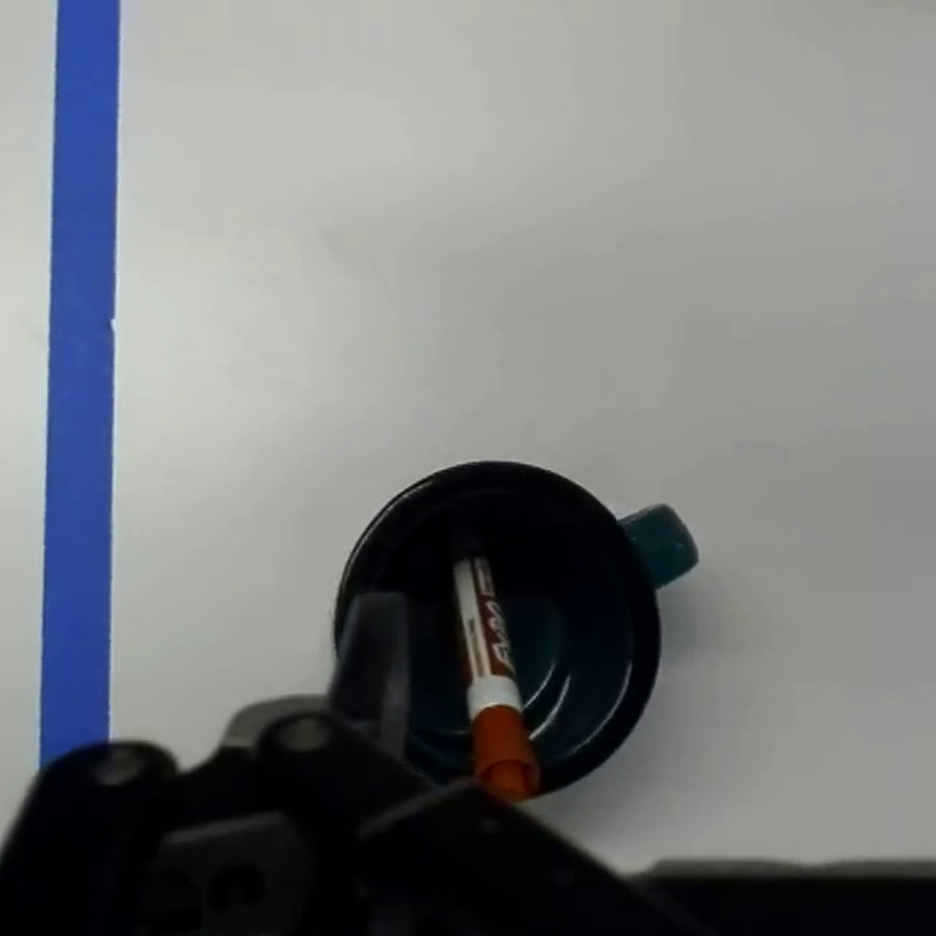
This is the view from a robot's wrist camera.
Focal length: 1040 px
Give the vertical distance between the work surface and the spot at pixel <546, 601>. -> Approx. 18 mm
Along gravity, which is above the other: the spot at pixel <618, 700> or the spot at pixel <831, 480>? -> The spot at pixel <618, 700>
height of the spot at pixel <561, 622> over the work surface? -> Approx. 23 mm
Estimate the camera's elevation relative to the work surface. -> Approx. 409 mm
